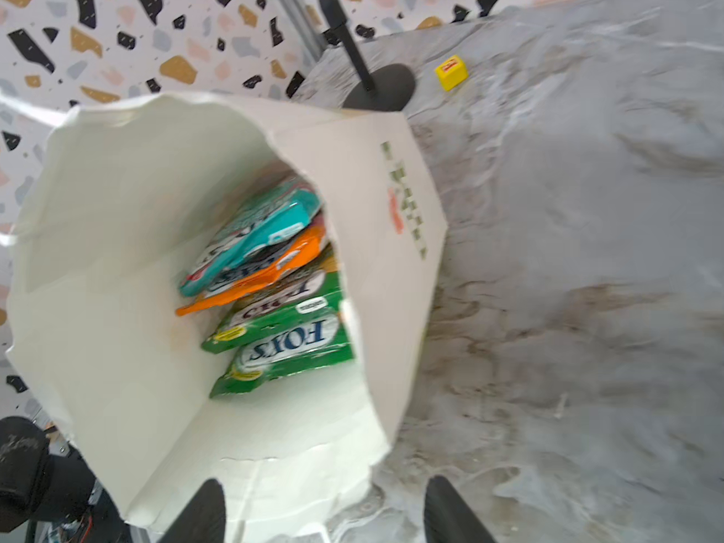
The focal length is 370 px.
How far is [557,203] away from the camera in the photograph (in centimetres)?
32.6

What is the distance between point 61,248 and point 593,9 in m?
0.53

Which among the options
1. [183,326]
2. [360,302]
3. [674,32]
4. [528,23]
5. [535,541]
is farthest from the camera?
[528,23]

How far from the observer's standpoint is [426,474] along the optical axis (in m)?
0.26

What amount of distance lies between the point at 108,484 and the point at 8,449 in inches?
9.77

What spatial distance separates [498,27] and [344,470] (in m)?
0.53

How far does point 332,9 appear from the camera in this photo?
0.45 m

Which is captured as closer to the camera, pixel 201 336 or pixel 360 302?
pixel 360 302

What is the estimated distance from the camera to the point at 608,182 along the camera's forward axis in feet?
1.03

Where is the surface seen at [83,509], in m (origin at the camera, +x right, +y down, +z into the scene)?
(-0.321, 0.256, 0.385)

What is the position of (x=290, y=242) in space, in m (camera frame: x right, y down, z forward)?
(-0.055, -0.020, 0.272)

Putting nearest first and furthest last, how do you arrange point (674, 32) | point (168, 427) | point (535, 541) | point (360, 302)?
point (360, 302) → point (535, 541) → point (168, 427) → point (674, 32)

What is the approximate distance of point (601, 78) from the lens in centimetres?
37.4

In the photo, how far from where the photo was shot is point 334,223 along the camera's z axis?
0.13m

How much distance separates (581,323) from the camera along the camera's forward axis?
10.56 inches

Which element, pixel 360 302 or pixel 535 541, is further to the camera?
pixel 535 541

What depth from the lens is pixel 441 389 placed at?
0.946 ft

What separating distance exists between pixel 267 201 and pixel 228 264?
61mm

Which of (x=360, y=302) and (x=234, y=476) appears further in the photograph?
(x=234, y=476)

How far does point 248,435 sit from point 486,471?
161mm

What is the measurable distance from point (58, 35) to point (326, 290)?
60.0 cm

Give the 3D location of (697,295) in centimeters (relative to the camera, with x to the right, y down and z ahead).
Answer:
(20.2, 1.4, 24.7)

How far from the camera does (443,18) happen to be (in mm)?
601
